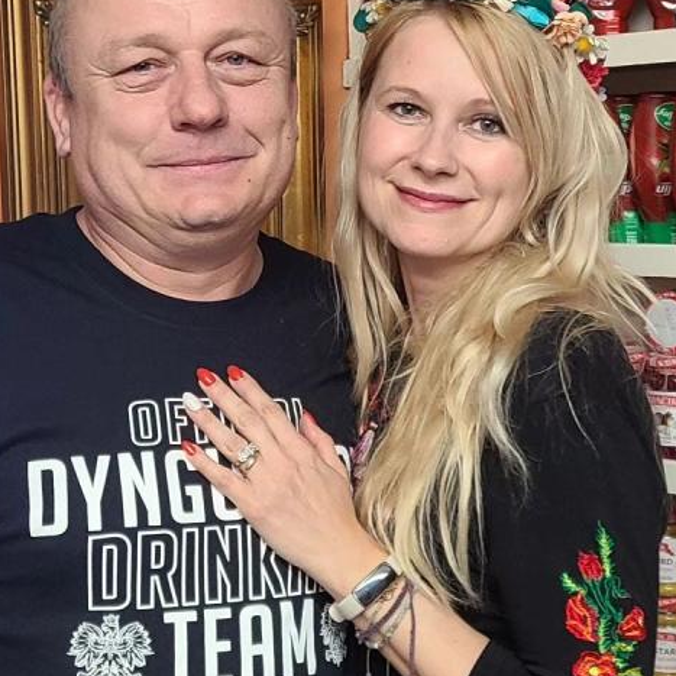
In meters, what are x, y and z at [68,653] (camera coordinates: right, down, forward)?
(-0.23, 0.27, 1.36)

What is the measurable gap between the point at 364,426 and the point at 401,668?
28cm

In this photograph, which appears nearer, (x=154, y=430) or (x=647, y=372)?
(x=154, y=430)

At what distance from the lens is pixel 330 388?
1.57 metres

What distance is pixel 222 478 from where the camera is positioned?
1.41 metres

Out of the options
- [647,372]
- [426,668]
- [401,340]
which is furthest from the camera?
[647,372]

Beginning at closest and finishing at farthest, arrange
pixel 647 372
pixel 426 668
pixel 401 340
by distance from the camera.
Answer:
pixel 426 668 → pixel 401 340 → pixel 647 372

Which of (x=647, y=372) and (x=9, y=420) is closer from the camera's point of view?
(x=9, y=420)

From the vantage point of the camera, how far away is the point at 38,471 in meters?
1.38

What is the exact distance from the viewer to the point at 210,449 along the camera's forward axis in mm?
1433

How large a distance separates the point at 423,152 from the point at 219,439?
33 centimetres

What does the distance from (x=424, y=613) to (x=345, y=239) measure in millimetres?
442

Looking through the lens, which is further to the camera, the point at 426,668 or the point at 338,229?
the point at 338,229

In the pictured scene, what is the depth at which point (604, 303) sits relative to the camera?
1530 mm

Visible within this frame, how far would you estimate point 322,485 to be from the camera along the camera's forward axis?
1.43 meters

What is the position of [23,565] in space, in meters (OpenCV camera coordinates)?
(-0.26, 0.19, 1.37)

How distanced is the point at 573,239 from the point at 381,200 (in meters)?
0.18

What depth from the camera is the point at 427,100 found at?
1.53 meters

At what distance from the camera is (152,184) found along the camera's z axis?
4.71ft

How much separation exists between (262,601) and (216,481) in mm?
113

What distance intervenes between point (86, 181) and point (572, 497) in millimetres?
518

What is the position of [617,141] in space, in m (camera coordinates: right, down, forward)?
(0.27, -0.19, 1.59)

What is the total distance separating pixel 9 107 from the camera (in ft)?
6.44
